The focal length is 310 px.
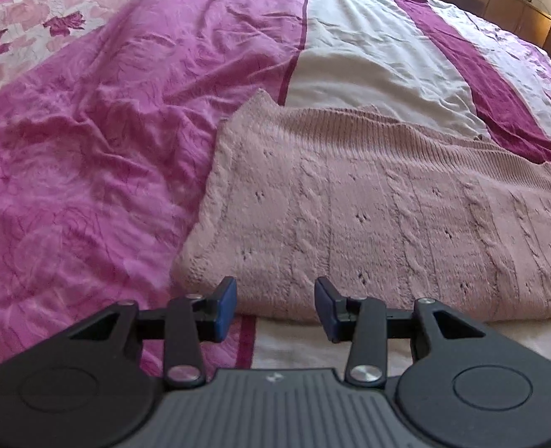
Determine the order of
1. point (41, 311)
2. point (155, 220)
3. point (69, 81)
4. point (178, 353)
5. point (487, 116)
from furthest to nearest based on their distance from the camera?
1. point (487, 116)
2. point (69, 81)
3. point (155, 220)
4. point (41, 311)
5. point (178, 353)

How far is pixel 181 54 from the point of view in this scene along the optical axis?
1.126ft

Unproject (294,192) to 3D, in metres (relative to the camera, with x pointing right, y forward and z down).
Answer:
(0.014, 0.234, -0.024)

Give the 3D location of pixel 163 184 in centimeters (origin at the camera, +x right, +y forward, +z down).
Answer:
(-9.3, 24.4, -3.2)

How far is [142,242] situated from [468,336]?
197 mm

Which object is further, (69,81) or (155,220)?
(69,81)

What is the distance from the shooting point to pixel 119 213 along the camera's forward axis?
21.4 cm

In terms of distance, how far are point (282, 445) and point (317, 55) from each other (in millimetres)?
419

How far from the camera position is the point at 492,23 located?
1.540m

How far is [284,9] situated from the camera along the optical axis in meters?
0.523

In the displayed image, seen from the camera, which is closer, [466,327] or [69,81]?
[466,327]

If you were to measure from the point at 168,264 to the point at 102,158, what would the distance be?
0.131 metres

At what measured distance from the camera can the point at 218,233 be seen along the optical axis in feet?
0.654

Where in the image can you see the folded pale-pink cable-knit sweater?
(375,218)

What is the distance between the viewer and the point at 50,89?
296 mm

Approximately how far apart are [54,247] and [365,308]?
20.9 centimetres

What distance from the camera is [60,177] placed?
230 millimetres

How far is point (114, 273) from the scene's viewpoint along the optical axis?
0.179 meters
